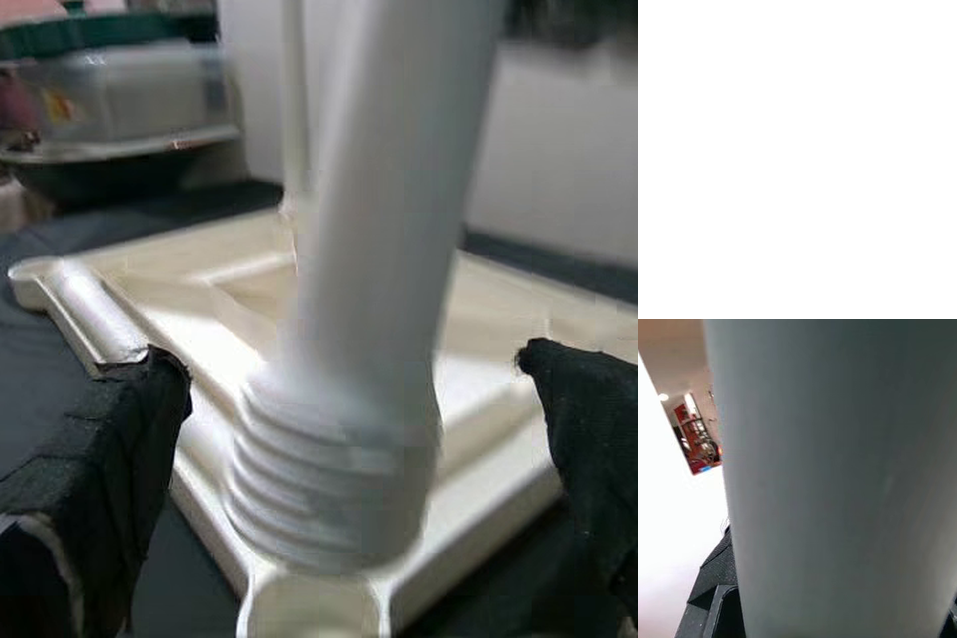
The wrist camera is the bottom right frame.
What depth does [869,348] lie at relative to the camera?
38mm

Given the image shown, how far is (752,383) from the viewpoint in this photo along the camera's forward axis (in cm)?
4.2

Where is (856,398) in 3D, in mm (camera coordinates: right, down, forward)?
(9, -12, 40)

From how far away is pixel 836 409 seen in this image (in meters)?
0.040

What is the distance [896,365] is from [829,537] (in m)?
0.030

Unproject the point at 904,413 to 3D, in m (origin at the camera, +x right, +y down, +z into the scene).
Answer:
(0.016, -0.010, 0.041)

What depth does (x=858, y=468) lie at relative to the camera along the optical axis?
0.042 metres

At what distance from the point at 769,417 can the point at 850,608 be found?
0.043 m

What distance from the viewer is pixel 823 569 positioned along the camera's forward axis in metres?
0.052

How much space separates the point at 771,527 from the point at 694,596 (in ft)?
0.104

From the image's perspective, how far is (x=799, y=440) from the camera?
42 millimetres

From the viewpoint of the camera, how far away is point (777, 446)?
4.4 centimetres

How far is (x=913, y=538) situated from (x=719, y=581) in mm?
46

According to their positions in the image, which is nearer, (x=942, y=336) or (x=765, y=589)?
(x=942, y=336)

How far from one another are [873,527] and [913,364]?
0.088 ft

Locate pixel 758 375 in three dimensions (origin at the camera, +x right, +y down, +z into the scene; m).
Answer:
(-0.006, -0.016, 0.042)

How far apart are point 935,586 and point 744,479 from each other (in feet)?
0.151

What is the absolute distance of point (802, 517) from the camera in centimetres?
4.7

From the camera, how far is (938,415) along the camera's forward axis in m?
0.041

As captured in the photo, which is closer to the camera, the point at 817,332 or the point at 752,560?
the point at 817,332
